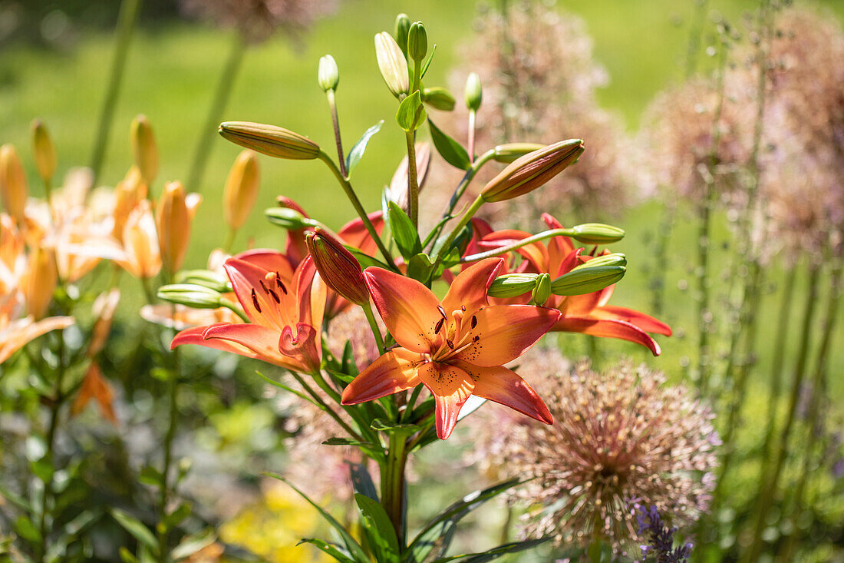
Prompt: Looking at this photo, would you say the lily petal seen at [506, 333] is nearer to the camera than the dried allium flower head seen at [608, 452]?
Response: Yes

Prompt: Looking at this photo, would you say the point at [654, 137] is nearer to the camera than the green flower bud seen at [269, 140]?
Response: No

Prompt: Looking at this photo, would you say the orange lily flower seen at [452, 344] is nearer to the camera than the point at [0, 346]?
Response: Yes

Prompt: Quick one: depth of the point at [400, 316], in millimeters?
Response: I'd say 715 mm.

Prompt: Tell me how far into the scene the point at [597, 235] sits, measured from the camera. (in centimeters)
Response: 74.8 cm.

